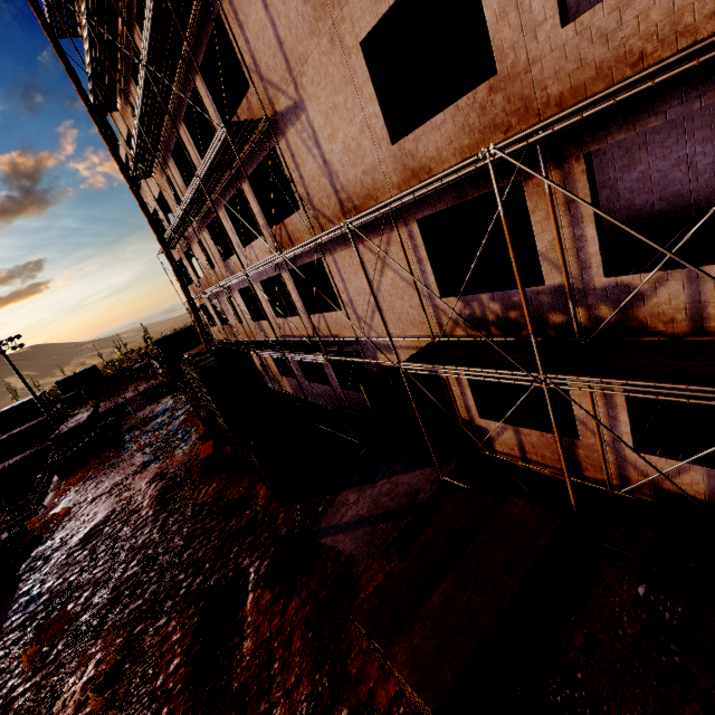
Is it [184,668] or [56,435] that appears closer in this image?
[184,668]

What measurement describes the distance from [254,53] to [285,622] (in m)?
16.1

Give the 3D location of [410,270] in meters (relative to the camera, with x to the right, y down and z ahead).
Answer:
(1.47, -2.40, 9.92)

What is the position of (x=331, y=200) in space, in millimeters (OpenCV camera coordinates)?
(-840, -5022, 11438)

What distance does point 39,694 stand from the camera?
32.3 ft

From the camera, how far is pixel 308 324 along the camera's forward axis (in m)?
17.0

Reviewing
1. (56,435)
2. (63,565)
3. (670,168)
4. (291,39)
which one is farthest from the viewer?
(56,435)

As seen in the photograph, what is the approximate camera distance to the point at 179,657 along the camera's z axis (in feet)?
30.1

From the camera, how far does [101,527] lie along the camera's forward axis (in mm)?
17203

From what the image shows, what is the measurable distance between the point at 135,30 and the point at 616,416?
23.7 meters

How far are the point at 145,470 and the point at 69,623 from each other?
35.2 ft

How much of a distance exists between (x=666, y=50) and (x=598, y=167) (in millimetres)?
9092

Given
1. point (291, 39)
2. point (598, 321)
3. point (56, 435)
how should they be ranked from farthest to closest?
point (56, 435) → point (291, 39) → point (598, 321)

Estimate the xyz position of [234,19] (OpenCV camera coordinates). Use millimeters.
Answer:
(-3734, -10221, 10812)

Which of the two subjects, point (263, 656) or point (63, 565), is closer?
point (263, 656)

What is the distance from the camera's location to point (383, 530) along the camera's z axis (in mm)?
10352

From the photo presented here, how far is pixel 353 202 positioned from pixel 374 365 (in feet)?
20.3

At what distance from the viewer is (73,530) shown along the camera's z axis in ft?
59.4

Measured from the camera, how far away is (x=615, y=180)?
40.2 feet

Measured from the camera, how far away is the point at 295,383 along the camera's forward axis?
22.6 meters

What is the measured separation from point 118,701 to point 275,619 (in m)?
4.08

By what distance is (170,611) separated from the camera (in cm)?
1079
